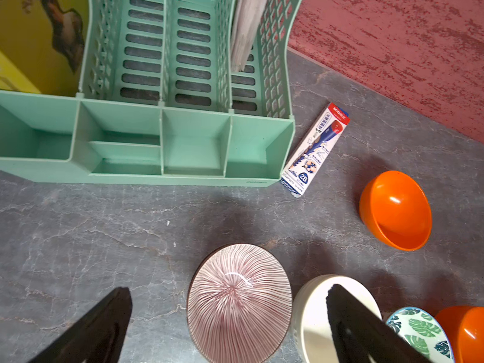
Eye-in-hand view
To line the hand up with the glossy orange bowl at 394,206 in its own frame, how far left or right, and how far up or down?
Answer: right by 28.3cm / down by 10.5cm
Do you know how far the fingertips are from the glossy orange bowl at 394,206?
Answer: approximately 37.8cm
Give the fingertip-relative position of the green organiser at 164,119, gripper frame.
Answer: left by 7.2cm / up by 4.1cm / forward by 17.4cm
